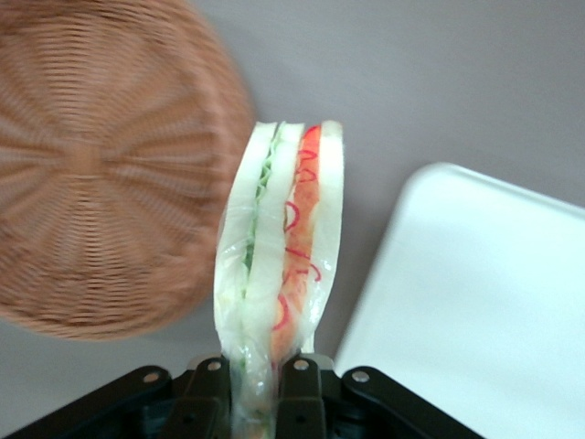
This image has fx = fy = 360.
What distance separates the point at [17, 360] from the camera? No need to be exact. The distance between the camera and the point at [17, 360] comes out to 37cm.
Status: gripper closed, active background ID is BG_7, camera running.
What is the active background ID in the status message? The active background ID is BG_7.
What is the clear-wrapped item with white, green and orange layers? A sandwich
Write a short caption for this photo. Gripper holding a wrapped sandwich
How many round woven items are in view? There is one round woven item in view.
